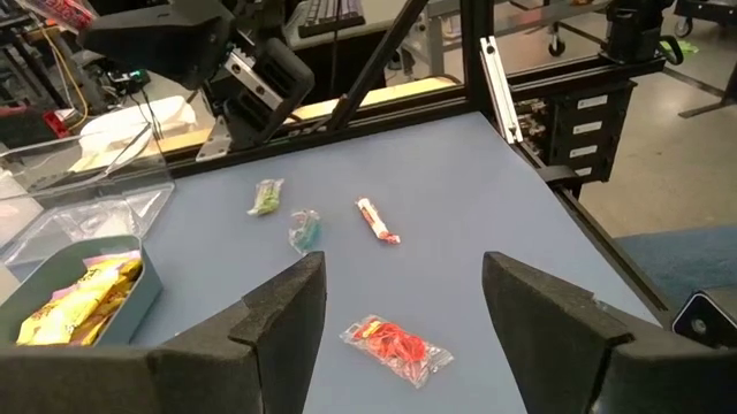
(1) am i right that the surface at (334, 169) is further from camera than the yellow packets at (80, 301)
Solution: yep
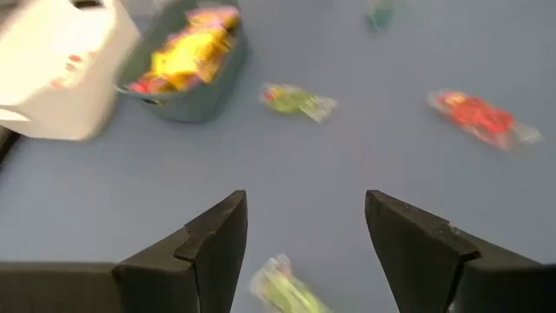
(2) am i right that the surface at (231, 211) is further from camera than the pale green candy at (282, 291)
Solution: nope
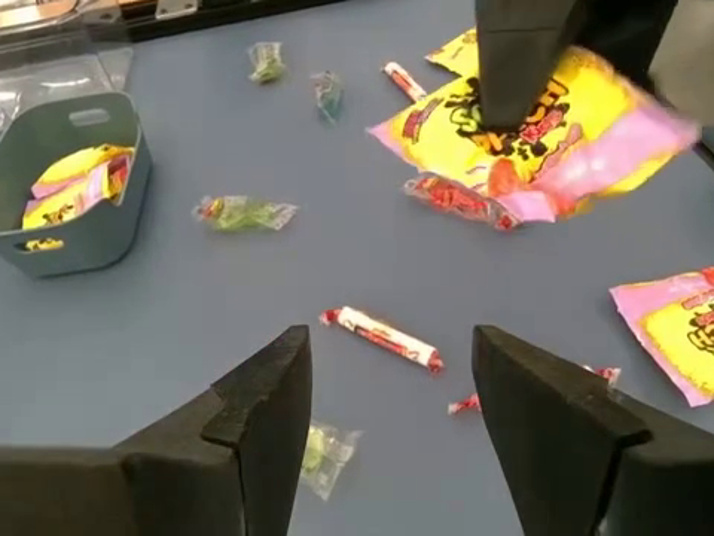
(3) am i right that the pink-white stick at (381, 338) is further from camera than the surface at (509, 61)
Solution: yep
